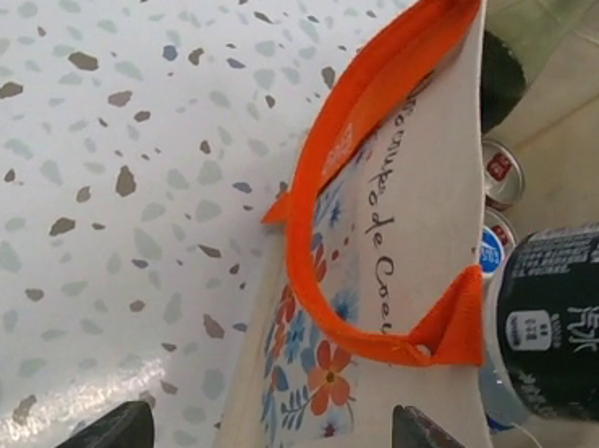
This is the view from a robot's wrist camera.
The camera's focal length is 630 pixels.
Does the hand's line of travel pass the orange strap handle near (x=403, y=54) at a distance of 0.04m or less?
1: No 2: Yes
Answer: 1: No
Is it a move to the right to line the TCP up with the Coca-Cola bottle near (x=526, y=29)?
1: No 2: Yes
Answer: 2: Yes
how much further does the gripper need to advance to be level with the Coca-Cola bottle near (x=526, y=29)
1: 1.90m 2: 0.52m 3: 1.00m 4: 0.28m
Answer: 4: 0.28m
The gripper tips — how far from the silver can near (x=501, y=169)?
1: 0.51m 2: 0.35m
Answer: 2: 0.35m
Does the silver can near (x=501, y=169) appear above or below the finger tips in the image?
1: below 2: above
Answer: 2: above
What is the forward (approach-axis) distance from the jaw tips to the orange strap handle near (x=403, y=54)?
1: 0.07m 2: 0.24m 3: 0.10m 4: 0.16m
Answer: 2: 0.24m
